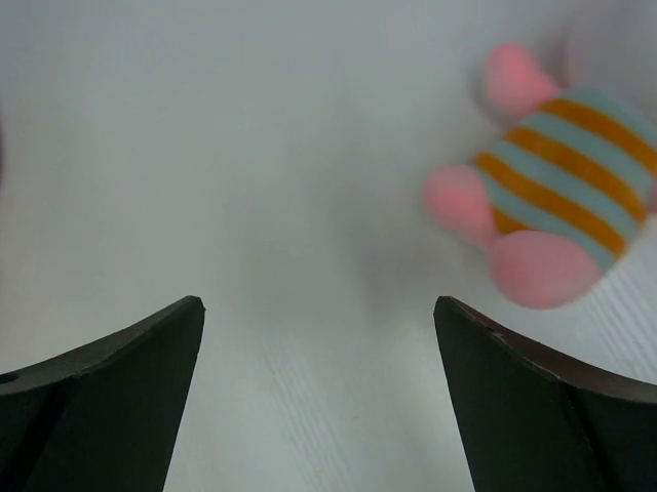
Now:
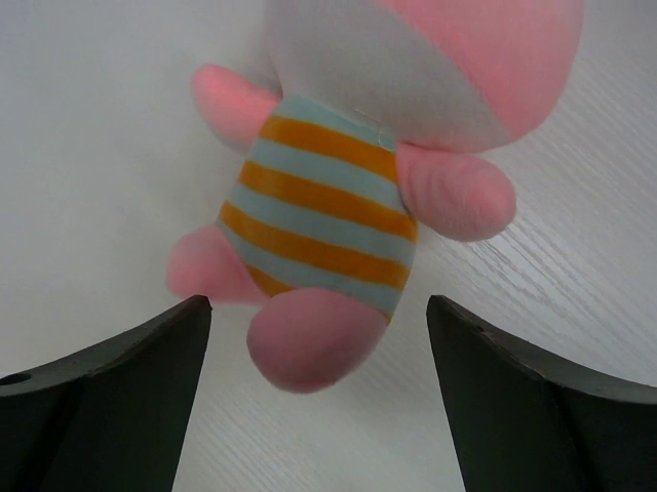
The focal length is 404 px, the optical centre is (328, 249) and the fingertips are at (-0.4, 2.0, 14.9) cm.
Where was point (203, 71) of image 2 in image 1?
[508, 47]
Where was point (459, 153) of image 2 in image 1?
out of view
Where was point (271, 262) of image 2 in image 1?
[521, 208]
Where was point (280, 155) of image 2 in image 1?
[565, 130]
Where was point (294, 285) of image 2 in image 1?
[538, 228]
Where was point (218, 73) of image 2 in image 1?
[520, 52]
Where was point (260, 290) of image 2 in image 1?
[494, 226]
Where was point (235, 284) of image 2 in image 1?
[480, 216]
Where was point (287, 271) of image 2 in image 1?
[536, 217]
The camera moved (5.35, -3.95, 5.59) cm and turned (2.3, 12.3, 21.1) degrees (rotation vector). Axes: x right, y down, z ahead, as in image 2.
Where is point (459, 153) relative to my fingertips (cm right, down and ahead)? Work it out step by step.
Match in image 1: out of view, so can't triangulate
Depth by eye ≈ 13.3 cm
Right of the camera = (x - centre x) · depth / focal length = (459 - 328) · 13.3 / 404 = 4.3 cm
Down from the camera = (y - centre y) · depth / focal length = (153 - 249) · 13.3 / 404 = -3.2 cm
Offset = (right, down, depth) - fingertips = (4.3, -3.2, 13.3) - (-0.4, 2.0, 14.9) = (4.7, -5.2, -1.6) cm
Between the fingers? no
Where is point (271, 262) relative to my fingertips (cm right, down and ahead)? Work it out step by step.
Match in image 1: (521, 208)
Lens distortion: small
With the camera's turn undone = (521, 208) rotated by (-2.3, -12.3, -21.1) degrees = (402, 180)
Shift in x = 402 - 271 = 131 px
Pixels from centre = 402 - 328 = 74 px
Depth = (focal length · move right - pixels from centre · move ahead) / shift = (404 · 5.35 - 74 · 5.59) / 131 = (2161.4 - 413.66) / 131 = 1747.74 / 131 = 13.3 cm
Right of the camera = (x - centre x) · depth / focal length = (271 - 328) · 13.3 / 404 = -1.9 cm
Down from the camera = (y - centre y) · depth / focal length = (262 - 249) · 13.3 / 404 = 0.4 cm
Offset = (right, down, depth) - fingertips = (-1.9, 0.4, 13.3) - (-0.4, 2.0, 14.9) = (-1.5, -1.6, -1.6) cm
Between the fingers? no
